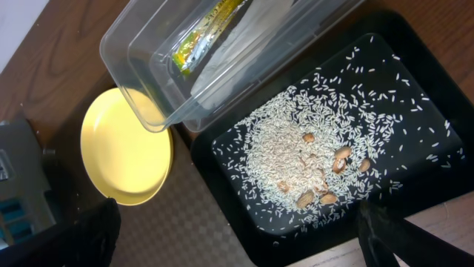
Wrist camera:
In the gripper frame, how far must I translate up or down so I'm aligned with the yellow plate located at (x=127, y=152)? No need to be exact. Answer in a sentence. The TCP, moving up or down in the gripper's frame to center on the yellow plate located at (x=127, y=152), needs to go 0.12 m down.
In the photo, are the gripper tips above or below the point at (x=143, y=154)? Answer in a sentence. In the photo, the gripper tips are below the point at (x=143, y=154).
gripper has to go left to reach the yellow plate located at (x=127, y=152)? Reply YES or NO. YES
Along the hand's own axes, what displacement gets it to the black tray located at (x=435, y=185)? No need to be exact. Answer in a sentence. The TCP reaches the black tray located at (x=435, y=185) after a tool-frame translation of 0.21 m right, 0.08 m down and 0.13 m forward.
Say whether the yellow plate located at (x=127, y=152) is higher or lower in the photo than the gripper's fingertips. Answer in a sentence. In the photo, the yellow plate located at (x=127, y=152) appears higher than the gripper's fingertips.
